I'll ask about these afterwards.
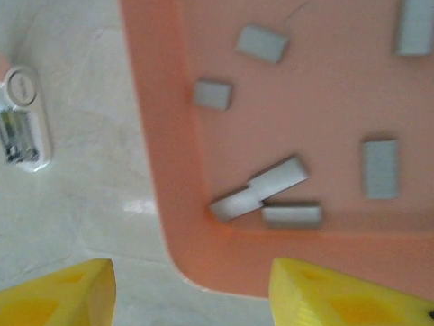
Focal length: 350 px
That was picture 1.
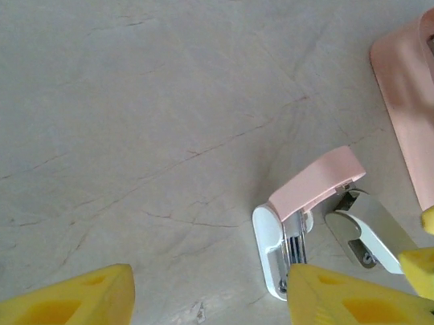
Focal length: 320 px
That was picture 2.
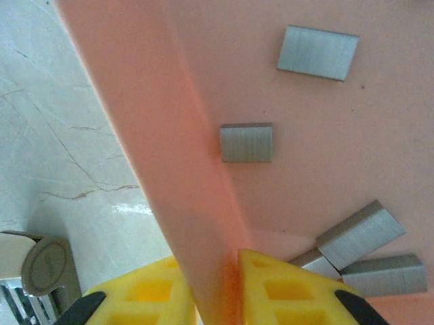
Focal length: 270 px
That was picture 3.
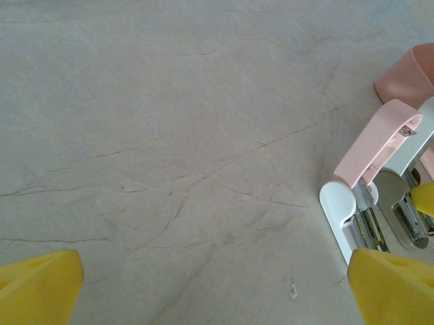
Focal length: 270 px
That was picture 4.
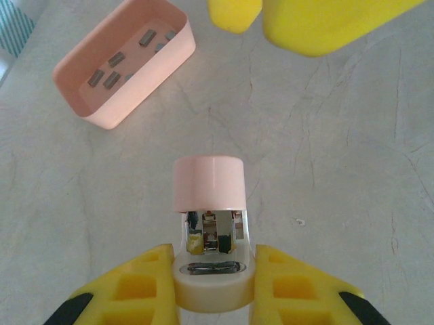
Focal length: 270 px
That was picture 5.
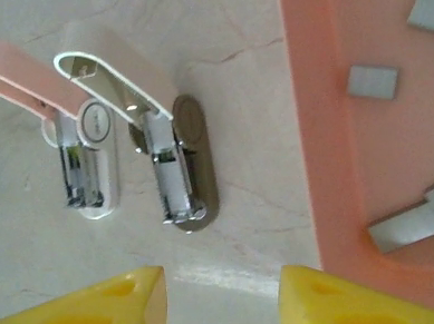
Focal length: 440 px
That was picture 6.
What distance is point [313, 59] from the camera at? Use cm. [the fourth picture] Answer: 25.0 centimeters.
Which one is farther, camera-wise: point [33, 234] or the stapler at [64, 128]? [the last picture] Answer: Point [33, 234].
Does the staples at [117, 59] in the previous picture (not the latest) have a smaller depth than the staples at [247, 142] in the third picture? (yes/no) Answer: No.
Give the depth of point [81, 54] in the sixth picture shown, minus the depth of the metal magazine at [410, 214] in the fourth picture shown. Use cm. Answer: -4.4 centimeters.
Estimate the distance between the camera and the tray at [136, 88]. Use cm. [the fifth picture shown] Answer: 32.2 centimeters.
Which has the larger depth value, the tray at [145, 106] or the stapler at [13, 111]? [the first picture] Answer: The stapler.
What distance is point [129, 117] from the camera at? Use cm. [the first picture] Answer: 19.7 centimeters.
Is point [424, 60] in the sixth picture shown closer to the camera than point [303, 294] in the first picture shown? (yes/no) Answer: No.
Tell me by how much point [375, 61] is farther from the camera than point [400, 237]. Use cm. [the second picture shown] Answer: 4.9 centimeters.
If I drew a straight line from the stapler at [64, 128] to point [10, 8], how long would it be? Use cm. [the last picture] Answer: 9.6 centimeters.
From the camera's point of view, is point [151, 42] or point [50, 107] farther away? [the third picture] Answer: Point [50, 107].
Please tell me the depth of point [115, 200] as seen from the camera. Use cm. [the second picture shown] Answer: 16.1 centimeters.
